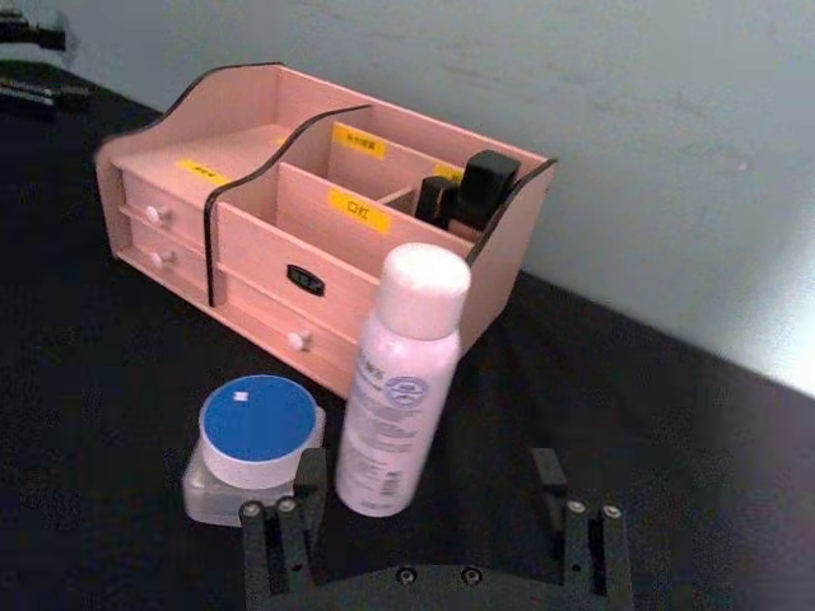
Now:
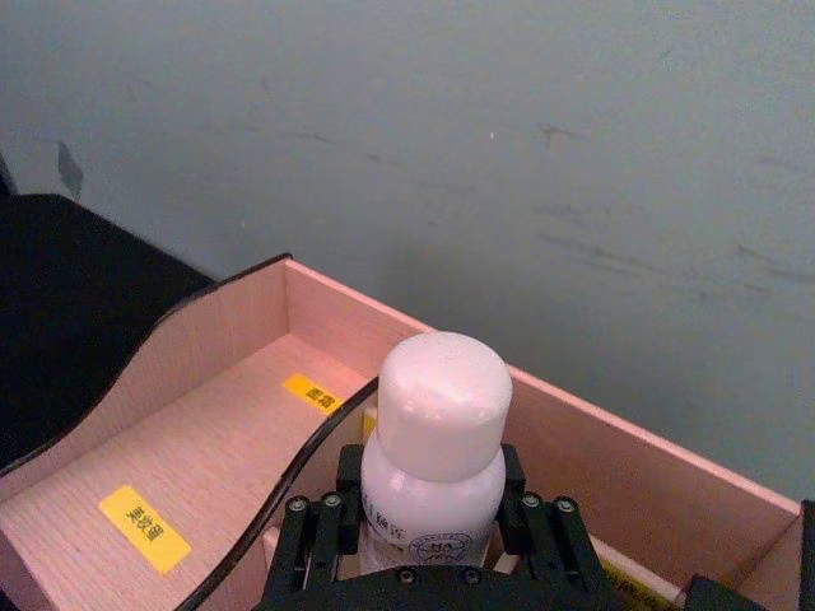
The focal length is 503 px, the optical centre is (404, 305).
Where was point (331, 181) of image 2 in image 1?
[306, 36]
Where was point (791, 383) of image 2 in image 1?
[572, 150]
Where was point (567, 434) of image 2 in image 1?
[444, 149]
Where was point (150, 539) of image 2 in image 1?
[209, 176]
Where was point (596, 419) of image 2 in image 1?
[458, 133]
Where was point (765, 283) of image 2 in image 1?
[558, 85]
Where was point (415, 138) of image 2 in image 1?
[367, 0]
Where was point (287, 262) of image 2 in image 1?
[280, 67]
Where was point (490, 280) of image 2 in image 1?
[410, 103]
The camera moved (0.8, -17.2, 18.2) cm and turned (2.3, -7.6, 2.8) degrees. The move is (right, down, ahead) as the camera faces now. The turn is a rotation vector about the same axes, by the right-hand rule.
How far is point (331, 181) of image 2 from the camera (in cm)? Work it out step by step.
In image 1: (306, 36)
Lens distortion: small
With the camera's turn undone = (306, 36) rotated by (-2.3, 7.6, -2.8) degrees = (363, 69)
Parallax in y = 69 - 181 = -112 px
Pixels from centre = 69 - 305 = -236 px
Depth = (focal length * move down - pixels from centre * move ahead) / parallax = (503 * (-17.2) - (-236) * 18.2) / (-112) = (-8651.6 - (-4295.2)) / (-112) = -4356.4 / (-112) = 38.9 cm
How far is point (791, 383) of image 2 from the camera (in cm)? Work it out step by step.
In image 1: (572, 150)
Lens distortion: small
With the camera's turn undone = (572, 150) rotated by (-2.3, 7.6, -2.8) degrees = (640, 154)
Parallax in y = 154 - 383 = -229 px
Pixels from centre = 154 - 305 = -151 px
Depth = (focal length * move down - pixels from centre * move ahead) / parallax = (503 * (-17.2) - (-151) * 18.2) / (-229) = (-8651.6 - (-2748.2)) / (-229) = -5903.4 / (-229) = 25.8 cm
